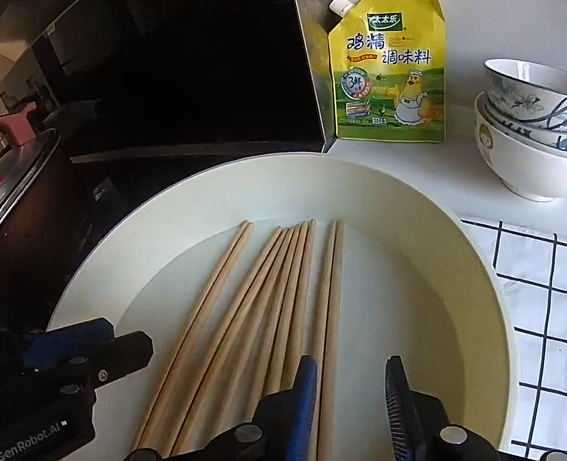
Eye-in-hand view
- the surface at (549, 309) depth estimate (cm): 18.3
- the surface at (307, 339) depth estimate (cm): 20.3
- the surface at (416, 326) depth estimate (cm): 18.8
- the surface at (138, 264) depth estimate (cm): 26.9
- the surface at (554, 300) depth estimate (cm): 18.5
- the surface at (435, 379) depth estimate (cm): 16.3
